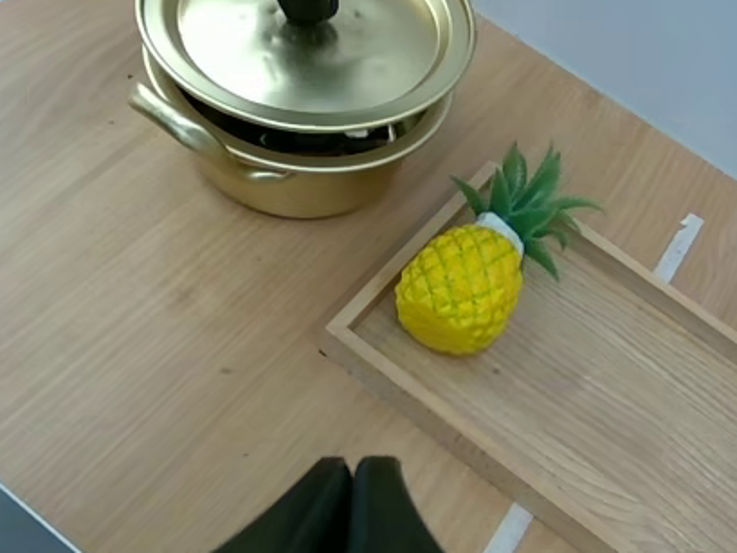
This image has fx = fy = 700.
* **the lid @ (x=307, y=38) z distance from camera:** 36cm
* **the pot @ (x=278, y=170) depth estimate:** 35cm
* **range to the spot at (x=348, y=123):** 34cm
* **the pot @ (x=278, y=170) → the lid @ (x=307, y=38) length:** 7cm
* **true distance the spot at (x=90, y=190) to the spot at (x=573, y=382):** 29cm
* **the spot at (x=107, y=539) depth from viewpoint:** 31cm
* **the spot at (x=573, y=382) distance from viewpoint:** 37cm
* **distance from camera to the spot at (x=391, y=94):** 35cm
